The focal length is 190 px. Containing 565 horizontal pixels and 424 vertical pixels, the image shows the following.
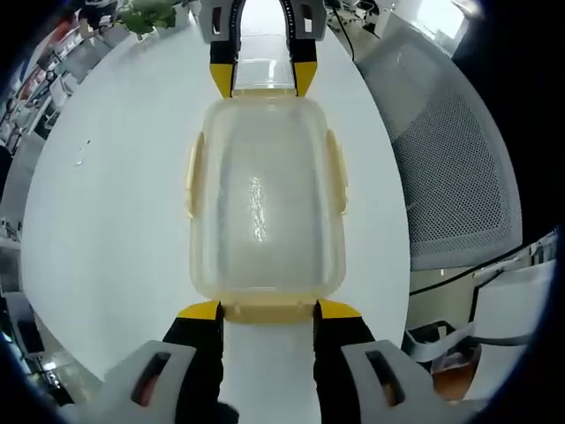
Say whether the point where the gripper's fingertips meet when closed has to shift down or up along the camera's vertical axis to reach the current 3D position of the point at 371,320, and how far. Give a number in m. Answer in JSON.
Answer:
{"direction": "down", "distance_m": 0.075}

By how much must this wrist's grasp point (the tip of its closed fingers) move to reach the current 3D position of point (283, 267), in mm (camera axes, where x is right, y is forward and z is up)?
(8, 46, 1)

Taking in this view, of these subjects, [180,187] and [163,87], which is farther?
[163,87]

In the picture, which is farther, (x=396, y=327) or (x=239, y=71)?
(x=239, y=71)

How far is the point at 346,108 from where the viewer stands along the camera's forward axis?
0.247 metres

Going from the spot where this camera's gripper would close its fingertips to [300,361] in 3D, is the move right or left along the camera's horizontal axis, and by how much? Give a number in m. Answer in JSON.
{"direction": "right", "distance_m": 0.028}

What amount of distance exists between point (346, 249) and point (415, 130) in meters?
0.233

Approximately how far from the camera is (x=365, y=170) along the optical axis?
219 millimetres

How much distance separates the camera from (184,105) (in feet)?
0.804

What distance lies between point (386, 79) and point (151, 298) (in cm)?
53.7

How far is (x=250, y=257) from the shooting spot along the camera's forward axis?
170mm

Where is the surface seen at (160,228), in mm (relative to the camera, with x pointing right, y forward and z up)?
(-145, 197, -17)

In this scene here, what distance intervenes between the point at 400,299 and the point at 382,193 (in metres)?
0.140

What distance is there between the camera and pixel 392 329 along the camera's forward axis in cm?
17.1

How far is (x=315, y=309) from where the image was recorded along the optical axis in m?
0.101

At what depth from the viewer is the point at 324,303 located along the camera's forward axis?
0.327ft

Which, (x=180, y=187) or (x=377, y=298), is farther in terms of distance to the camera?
(x=180, y=187)

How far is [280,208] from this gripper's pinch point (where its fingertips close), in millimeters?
81

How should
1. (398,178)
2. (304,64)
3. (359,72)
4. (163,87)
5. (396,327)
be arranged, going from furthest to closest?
(359,72) → (163,87) → (398,178) → (396,327) → (304,64)

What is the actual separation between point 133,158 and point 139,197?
2.99 inches

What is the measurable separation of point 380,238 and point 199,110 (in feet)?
1.018

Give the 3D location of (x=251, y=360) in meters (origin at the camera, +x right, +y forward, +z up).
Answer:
(-0.030, 0.163, -0.166)

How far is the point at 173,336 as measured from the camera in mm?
60

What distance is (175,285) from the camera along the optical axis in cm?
18.2

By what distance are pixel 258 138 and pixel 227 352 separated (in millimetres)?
238

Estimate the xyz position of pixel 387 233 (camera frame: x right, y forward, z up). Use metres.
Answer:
(0.133, 0.200, -0.023)

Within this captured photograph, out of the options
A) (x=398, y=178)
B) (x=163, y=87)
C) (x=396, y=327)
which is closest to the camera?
(x=396, y=327)
